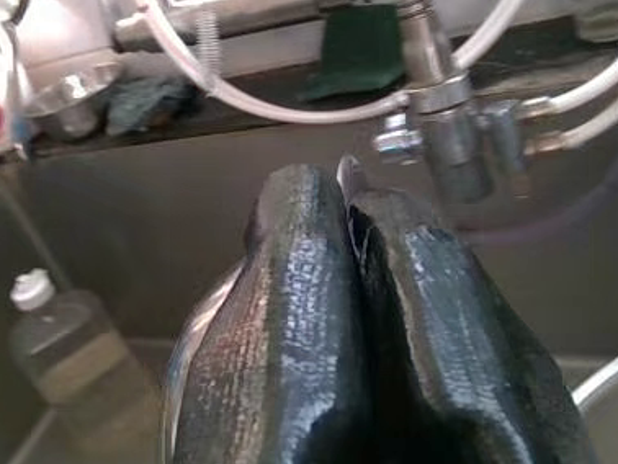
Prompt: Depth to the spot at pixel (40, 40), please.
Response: About 51.7 cm

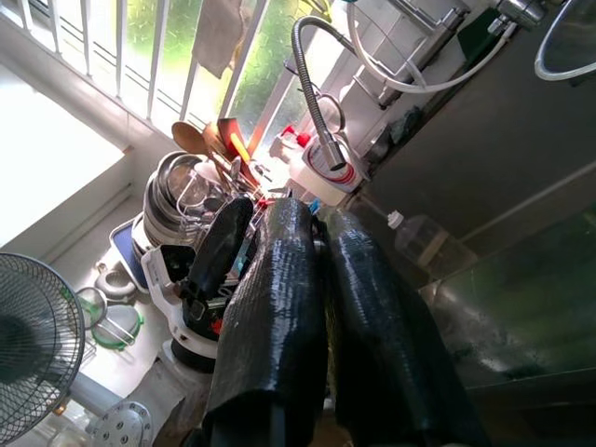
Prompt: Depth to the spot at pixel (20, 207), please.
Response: About 104.3 cm

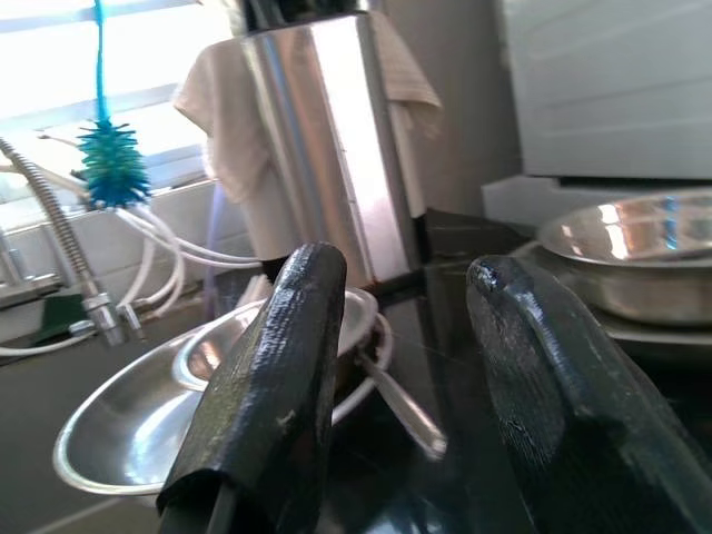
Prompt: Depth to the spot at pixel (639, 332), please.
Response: About 24.4 cm

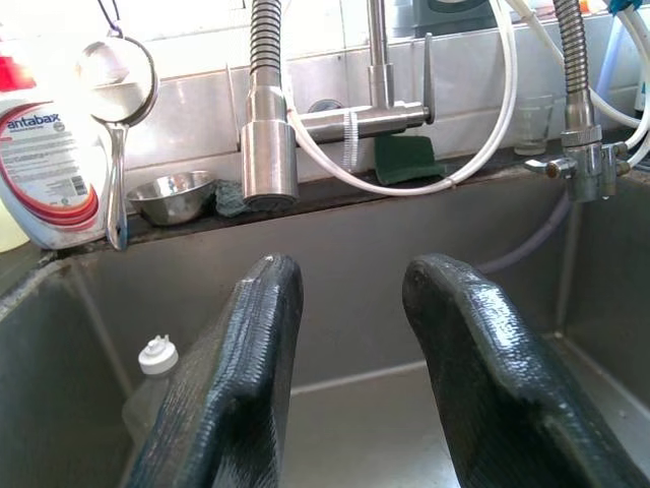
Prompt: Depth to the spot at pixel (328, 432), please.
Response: About 43.3 cm

